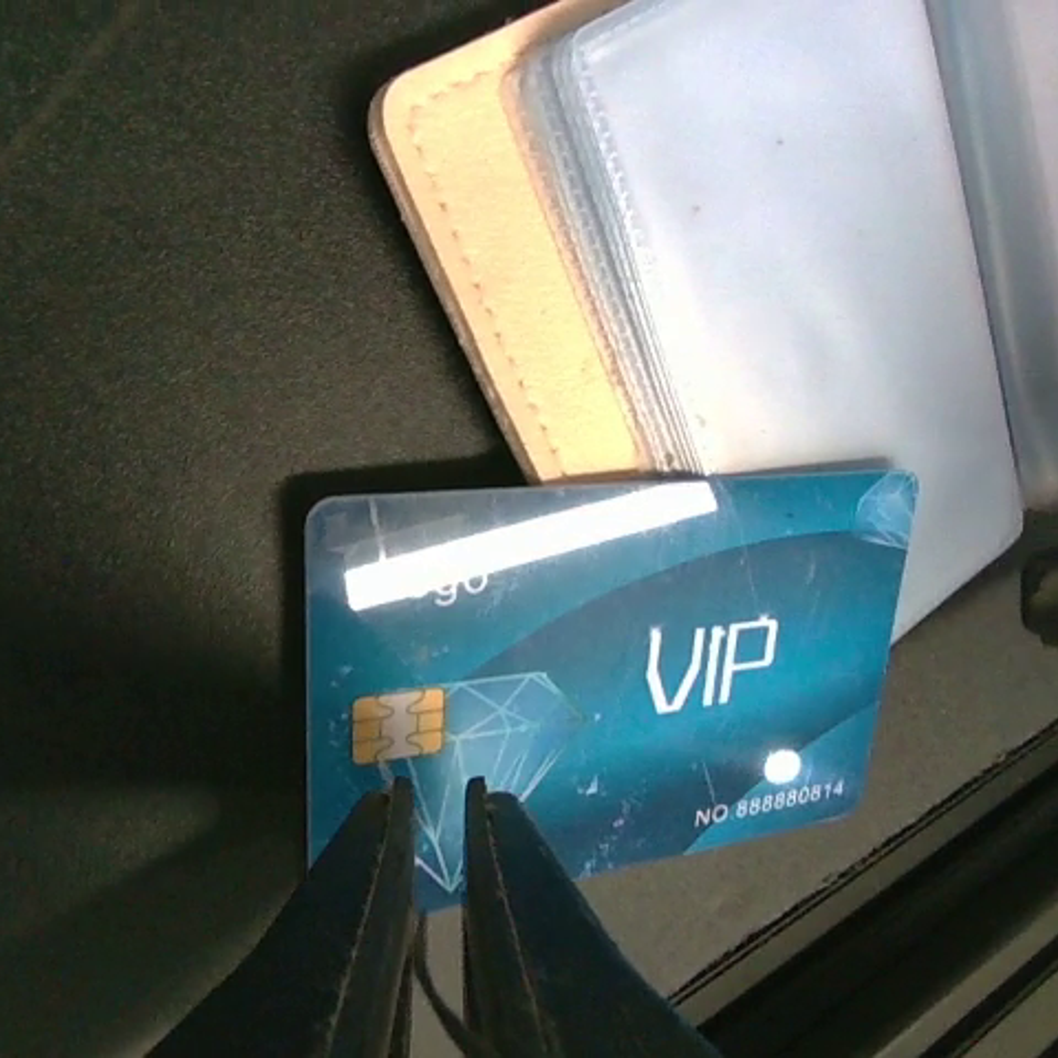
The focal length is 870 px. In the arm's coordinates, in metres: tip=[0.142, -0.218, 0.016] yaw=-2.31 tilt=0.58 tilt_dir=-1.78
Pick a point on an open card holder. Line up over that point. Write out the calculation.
Open card holder: at (501, 287)
Spot straight below the gripper: (421, 818)
Error right in the picture ≈ 0.007 m
Error up in the picture ≈ 0.059 m
Picture right, in the arm's axes = (cos(yaw), sin(yaw)) = (cos(-2.31), sin(-2.31)) = (-0.674, -0.739)
Picture up, in the arm's axes = (-sin(yaw), cos(yaw)) = (0.739, -0.674)
Move = error right × picture right + error up × picture up = 0.007 × (-0.674, -0.739) + 0.059 × (0.739, -0.674) = (0.039, -0.045) m
Goal = tip + move = (0.142, -0.218) + (0.039, -0.045) = (0.181, -0.263) m
Length of the move = √(0.039² + (-0.045)²) = 0.060 m
Lined up already (within 0.02 m)? 0.060 ≥ 0.02, so no
